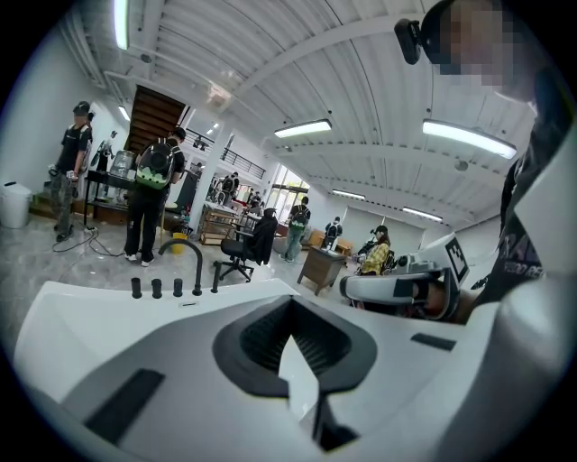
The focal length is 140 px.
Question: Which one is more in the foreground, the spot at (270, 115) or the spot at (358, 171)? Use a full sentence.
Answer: Comparing the spot at (270, 115) with the spot at (358, 171), the nearer to the camera is the spot at (270, 115).

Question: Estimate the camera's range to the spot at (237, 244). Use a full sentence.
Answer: The range from the camera to the spot at (237, 244) is 181 cm.

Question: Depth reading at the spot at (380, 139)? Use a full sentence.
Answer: From the lens, the spot at (380, 139) is about 178 cm away.

